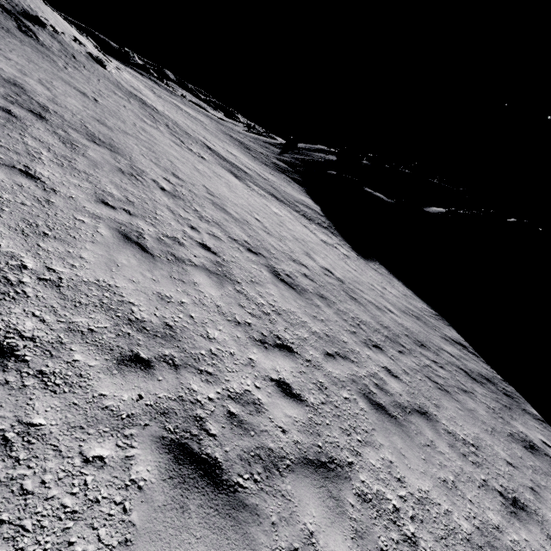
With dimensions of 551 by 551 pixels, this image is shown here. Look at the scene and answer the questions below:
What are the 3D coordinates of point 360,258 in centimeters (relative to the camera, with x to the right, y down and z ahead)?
(629, -124, 2042)

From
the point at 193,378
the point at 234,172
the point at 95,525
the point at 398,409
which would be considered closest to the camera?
the point at 95,525

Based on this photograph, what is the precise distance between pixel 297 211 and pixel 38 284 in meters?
20.0

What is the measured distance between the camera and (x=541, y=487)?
6836 millimetres

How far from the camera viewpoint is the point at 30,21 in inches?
687

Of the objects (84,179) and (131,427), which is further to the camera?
(84,179)

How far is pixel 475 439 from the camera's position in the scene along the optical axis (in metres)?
7.00

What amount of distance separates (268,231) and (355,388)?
7808 millimetres

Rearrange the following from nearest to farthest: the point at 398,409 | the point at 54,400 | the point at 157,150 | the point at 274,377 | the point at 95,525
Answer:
the point at 95,525
the point at 54,400
the point at 274,377
the point at 398,409
the point at 157,150

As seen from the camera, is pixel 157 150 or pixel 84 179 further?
pixel 157 150

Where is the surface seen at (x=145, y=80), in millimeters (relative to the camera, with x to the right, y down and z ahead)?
(-25151, -37603, 53125)

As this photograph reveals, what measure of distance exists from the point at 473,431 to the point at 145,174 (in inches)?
474

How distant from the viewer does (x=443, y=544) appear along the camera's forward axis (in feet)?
12.4

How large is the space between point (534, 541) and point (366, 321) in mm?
5870

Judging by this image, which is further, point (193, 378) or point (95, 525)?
point (193, 378)

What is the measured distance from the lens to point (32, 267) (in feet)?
11.7

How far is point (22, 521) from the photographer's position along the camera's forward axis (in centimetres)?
188

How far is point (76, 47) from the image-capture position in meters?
19.7

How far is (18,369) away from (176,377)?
4.97 ft

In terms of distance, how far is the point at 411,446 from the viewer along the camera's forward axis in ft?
17.1

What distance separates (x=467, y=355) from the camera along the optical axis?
546 inches

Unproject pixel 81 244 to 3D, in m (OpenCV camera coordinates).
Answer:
(-3.12, -0.49, 4.43)

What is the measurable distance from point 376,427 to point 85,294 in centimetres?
526
